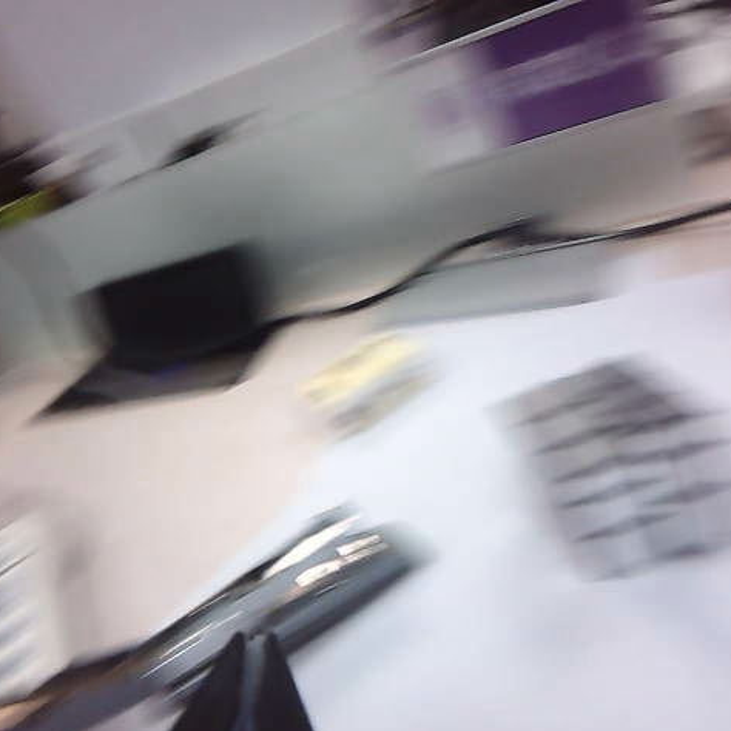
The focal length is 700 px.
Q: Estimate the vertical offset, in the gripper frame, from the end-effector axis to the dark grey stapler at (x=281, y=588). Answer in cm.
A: Down by 16.1 centimetres.
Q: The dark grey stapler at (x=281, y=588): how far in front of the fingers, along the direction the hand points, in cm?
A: Roughly 14.9 centimetres.
